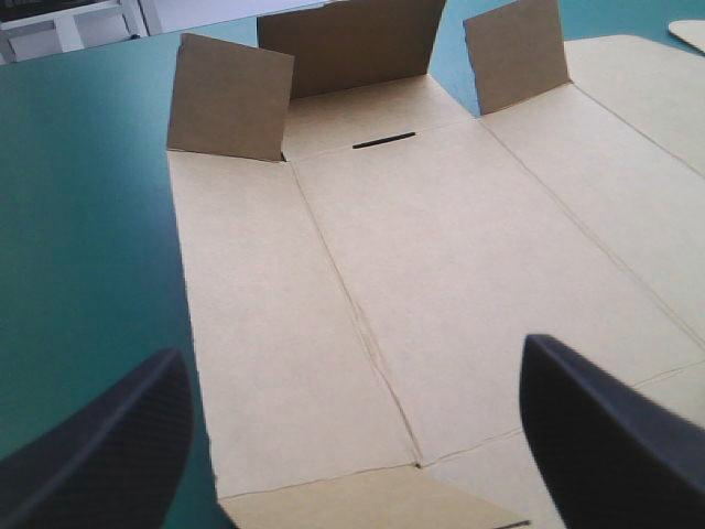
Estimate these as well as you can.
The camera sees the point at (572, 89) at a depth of 0.55 metres.
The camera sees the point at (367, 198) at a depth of 0.43 metres.
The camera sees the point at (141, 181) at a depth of 0.47 metres.
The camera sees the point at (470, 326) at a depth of 0.34 metres.
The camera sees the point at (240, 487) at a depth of 0.26 metres.
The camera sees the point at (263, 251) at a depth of 0.39 metres.
